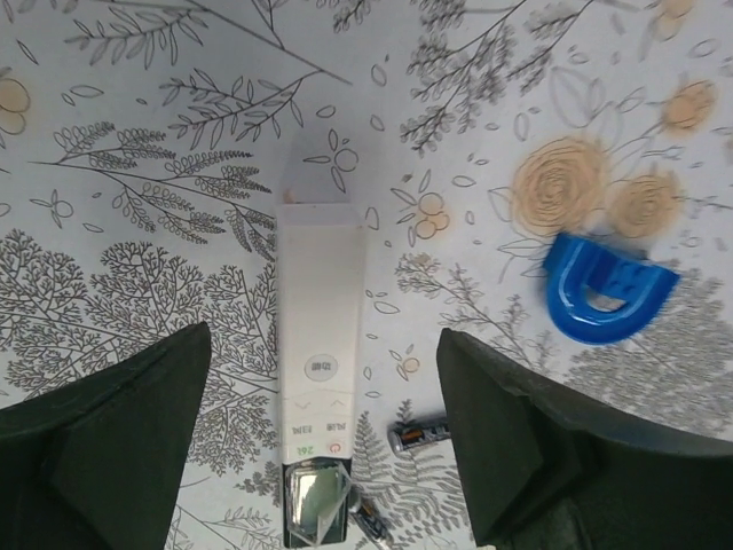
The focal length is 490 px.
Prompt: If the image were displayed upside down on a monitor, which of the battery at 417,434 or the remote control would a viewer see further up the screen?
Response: The battery

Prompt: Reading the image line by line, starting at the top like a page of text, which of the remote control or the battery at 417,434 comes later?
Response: The battery

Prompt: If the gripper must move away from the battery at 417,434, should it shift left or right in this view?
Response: Left

